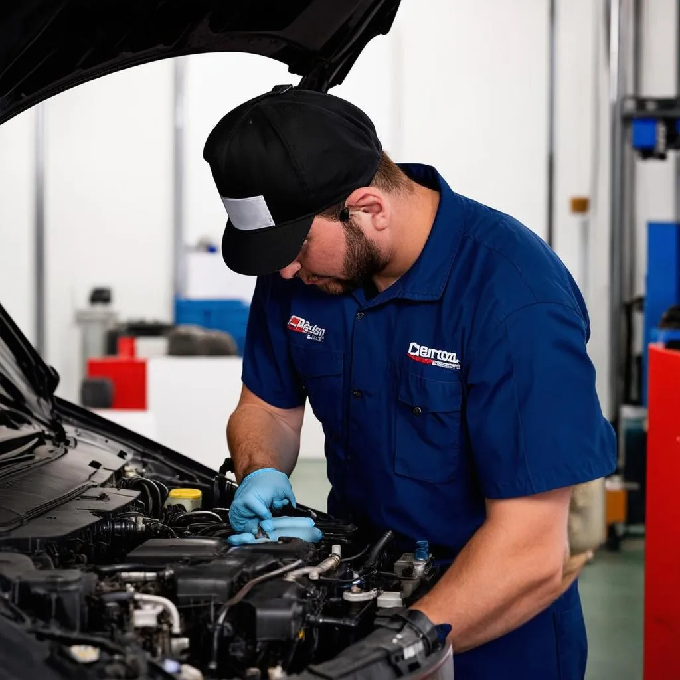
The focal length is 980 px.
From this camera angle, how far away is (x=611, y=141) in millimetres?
5848

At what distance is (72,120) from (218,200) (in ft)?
4.22

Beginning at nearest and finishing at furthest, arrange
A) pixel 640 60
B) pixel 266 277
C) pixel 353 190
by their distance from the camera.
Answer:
1. pixel 353 190
2. pixel 266 277
3. pixel 640 60

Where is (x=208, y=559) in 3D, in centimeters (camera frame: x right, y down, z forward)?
(-20, 34, 152)

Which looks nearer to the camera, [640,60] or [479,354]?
[479,354]

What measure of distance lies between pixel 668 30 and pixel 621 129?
1803 millimetres

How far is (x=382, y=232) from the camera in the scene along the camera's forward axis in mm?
1784

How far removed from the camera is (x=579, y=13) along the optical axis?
7469mm

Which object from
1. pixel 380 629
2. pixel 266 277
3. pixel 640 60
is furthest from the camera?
pixel 640 60

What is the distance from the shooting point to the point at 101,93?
777 centimetres

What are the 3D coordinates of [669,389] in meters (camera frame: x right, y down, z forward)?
(0.94, 0.14, 2.81)

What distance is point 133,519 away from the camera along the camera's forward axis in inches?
67.9

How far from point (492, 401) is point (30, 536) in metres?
0.78

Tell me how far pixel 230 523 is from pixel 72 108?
644 cm

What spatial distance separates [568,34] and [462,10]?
83 centimetres

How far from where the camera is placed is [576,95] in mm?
7527

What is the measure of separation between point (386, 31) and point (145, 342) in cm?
486

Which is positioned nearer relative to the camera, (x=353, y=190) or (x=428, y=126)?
(x=353, y=190)

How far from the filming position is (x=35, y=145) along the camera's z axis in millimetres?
7316

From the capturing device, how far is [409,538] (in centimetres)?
188

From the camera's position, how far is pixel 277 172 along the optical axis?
1.62 m

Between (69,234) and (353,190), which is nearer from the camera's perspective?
(353,190)

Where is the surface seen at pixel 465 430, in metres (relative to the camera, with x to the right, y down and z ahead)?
(0.23, 0.17, 1.81)
